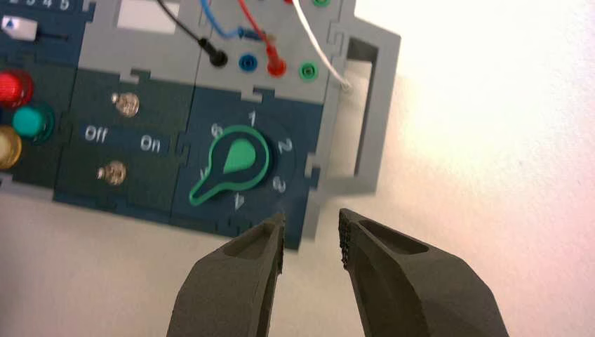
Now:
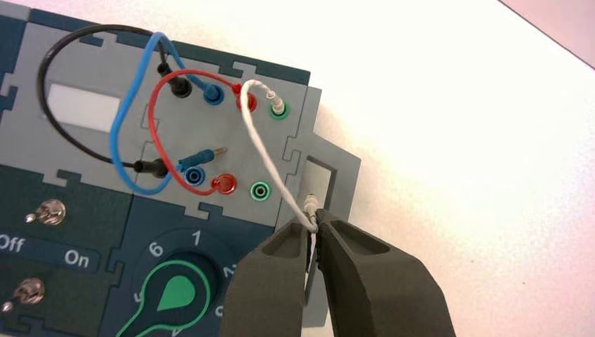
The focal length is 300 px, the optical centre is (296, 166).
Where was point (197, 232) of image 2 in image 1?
[252, 114]
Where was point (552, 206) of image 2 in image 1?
out of view
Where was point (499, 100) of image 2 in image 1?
out of view
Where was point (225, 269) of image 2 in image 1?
[280, 145]
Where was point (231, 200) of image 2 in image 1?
[282, 82]
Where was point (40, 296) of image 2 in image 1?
[122, 177]
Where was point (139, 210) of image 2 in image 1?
[201, 99]
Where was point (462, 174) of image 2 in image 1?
[503, 77]
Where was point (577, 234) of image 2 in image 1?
out of view
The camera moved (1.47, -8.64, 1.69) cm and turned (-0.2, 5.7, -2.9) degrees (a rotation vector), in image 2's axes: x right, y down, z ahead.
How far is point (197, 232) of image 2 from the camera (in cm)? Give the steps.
Same point in image 1: (252, 114)
Lens distortion: small
Without the rotation = (252, 114) rotated by (0.2, -5.7, 2.9) degrees = (224, 109)
Disparity in y = 109 - 232 = -123 px
Pixels from centre = 109 - 166 = -57 px
Depth = (focal length * move down - pixels from centre * move ahead) / disparity = (300 * (-8.64) - (-57) * 1.69) / (-123) = (-2592 - (-96.33)) / (-123) = -2495.67 / (-123) = 20.3 cm
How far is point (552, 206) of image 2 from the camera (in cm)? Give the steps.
Same point in image 1: out of view, so can't triangulate
Depth by eye ~ 29.1 cm
